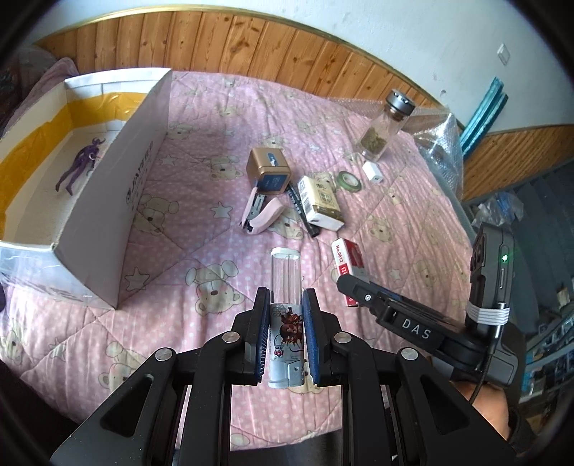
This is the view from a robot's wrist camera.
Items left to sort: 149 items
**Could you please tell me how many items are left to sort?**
There are 149 items left to sort.

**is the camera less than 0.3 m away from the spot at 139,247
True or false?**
True

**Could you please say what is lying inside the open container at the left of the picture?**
A purple lizard-like toy

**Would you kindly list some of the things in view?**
Open box, purple toy, small boxes, jar, patterned cloth, black gripper

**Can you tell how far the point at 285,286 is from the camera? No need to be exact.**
It's 0.12 m away.

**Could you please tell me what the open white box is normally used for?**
It is normally used for holding or storing things.

